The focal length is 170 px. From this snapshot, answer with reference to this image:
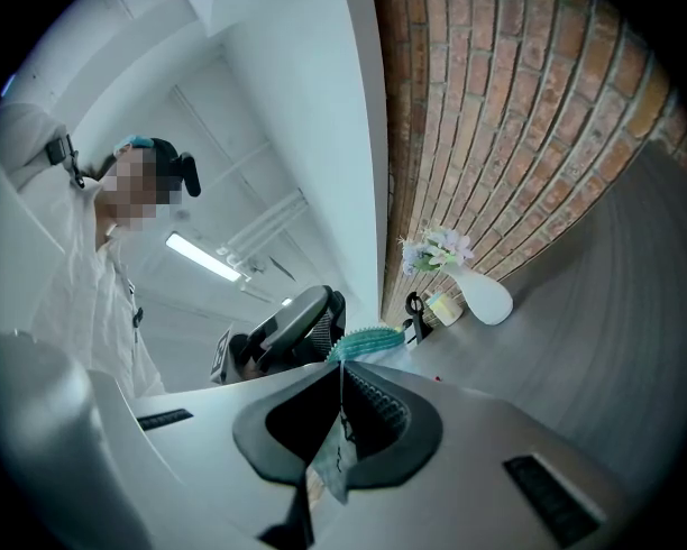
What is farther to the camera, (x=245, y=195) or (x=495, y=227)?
(x=245, y=195)

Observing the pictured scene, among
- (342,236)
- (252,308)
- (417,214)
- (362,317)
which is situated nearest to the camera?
(417,214)

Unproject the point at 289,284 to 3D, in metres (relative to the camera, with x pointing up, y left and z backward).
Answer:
(-0.198, 1.145, -3.481)

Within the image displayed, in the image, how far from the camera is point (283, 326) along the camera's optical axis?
0.508 ft

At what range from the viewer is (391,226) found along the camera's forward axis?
3.665ft

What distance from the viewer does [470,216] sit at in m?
0.538

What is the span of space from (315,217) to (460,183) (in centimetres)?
212.2

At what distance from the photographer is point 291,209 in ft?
6.971

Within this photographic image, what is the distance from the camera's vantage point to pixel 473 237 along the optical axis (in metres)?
0.589

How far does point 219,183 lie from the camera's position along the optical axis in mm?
1597

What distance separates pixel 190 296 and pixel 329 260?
10.170ft

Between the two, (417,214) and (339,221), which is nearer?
(417,214)

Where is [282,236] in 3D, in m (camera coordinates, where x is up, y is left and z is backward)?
(0.667, 1.047, -2.795)

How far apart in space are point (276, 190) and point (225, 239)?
1.030 metres

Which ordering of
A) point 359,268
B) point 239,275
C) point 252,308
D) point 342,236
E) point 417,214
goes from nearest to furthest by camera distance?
point 417,214
point 342,236
point 359,268
point 239,275
point 252,308

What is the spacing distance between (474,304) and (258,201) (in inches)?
98.65

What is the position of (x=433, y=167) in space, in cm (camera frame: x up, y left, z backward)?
(40.9, -34.0, -54.2)

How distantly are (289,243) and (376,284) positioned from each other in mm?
1843

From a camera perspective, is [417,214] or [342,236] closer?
[417,214]

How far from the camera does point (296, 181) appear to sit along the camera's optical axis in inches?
72.96

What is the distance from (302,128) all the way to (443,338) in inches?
53.54

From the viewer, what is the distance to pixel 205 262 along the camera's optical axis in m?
1.911

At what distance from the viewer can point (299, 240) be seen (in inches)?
121.91
